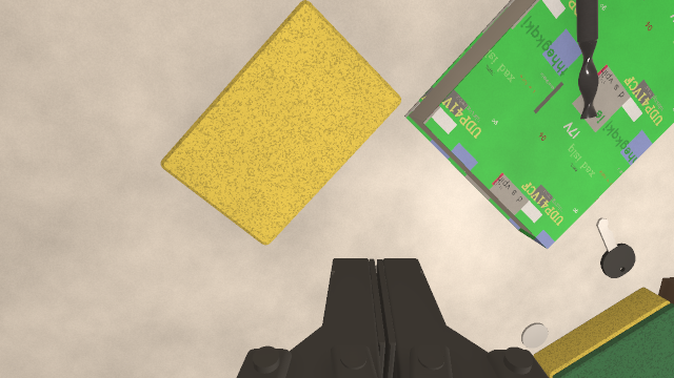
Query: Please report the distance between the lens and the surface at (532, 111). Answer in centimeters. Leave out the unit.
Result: 23.7
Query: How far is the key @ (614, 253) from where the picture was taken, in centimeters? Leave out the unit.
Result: 31.2
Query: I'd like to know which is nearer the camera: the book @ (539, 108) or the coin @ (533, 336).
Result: book
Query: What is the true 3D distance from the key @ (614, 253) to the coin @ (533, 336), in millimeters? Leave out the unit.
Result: 84
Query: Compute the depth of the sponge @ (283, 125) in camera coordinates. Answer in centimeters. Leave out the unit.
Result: 22.0
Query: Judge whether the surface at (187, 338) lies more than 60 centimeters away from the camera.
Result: no
